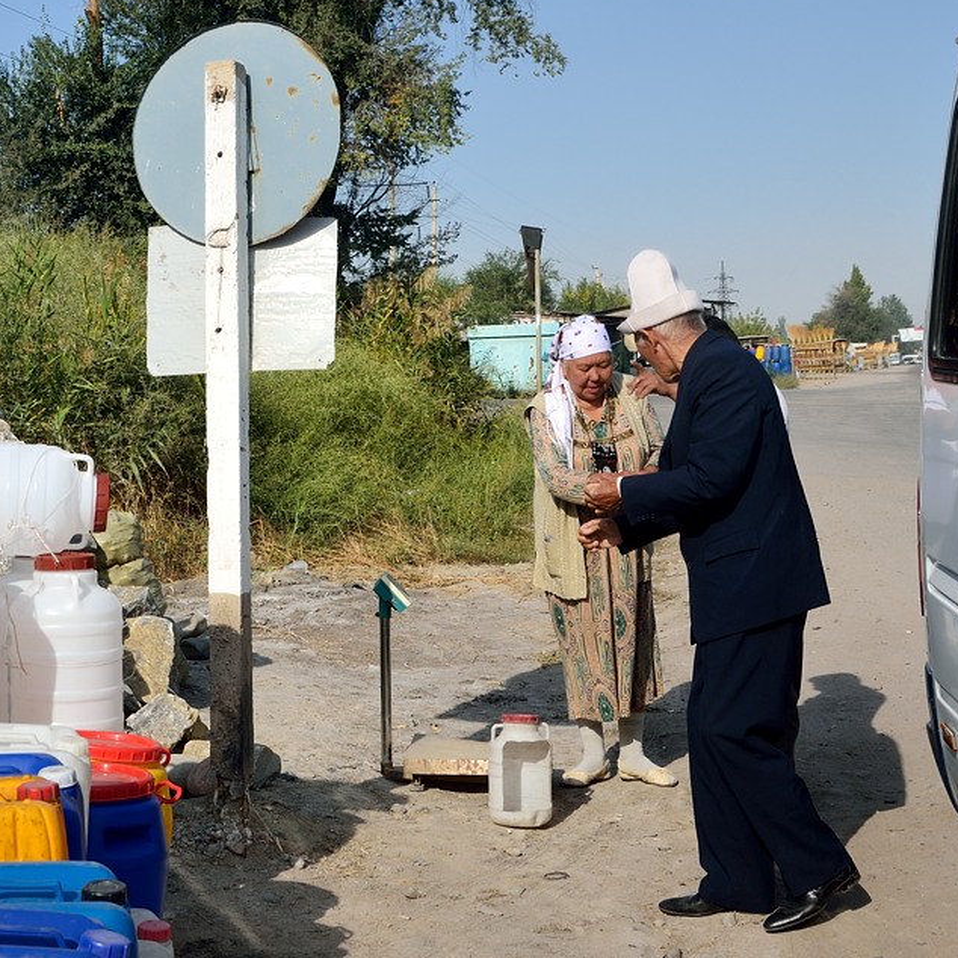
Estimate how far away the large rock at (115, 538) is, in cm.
830.9
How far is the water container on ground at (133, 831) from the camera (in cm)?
357.6
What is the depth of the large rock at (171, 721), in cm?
623.8
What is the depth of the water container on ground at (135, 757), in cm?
379.9
